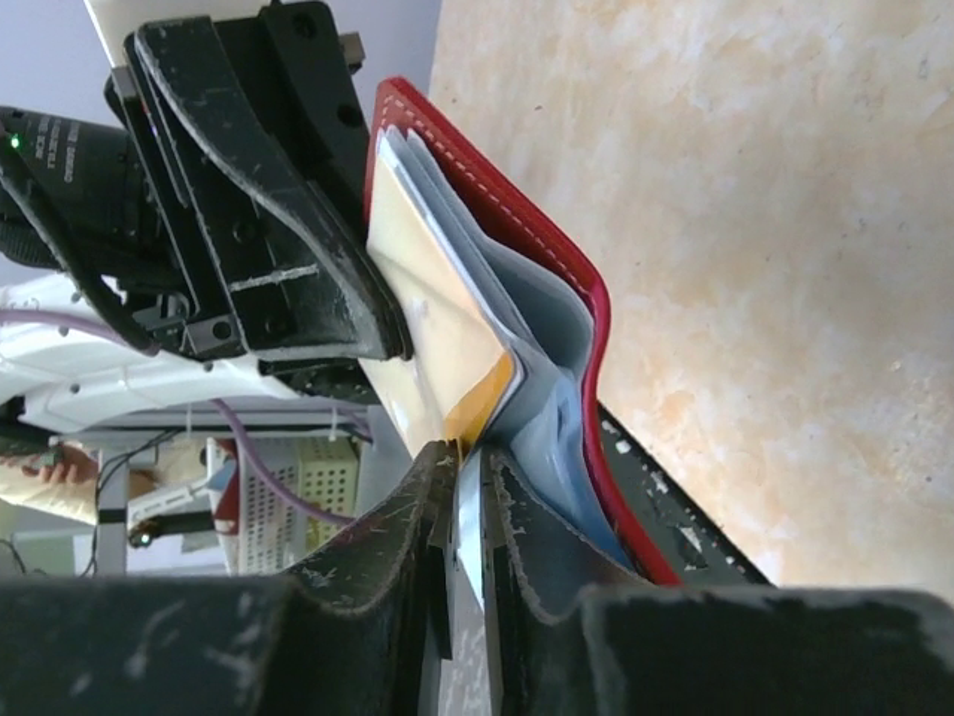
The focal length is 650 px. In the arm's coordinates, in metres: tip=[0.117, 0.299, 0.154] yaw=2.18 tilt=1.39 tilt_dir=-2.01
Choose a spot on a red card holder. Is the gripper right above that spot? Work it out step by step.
Red card holder: pixel (515, 223)
Where the gripper would land: (889, 454)
Offset right in the image: about 0.033 m (as if seen from straight overhead; perspective puts the point's pixel left of the landing spot)
Offset up in the image: about 0.043 m
Image right, in the arm's axes = (cos(yaw), sin(yaw)) = (cos(2.18), sin(2.18)) = (-0.572, 0.820)
Image up, in the arm's axes = (-sin(yaw), cos(yaw)) = (-0.820, -0.572)
Move = offset right * image right + offset up * image up = 0.033 * (-0.572, 0.820) + 0.043 * (-0.820, -0.572) = (-0.054, 0.002) m
New position = tip + move = (0.117, 0.299) + (-0.054, 0.002) = (0.063, 0.301) m
Length of the move = sqrt((-0.054)^2 + 0.002^2) = 0.054 m
Lined up (within 0.02 m)? 0.054 >= 0.02, so no
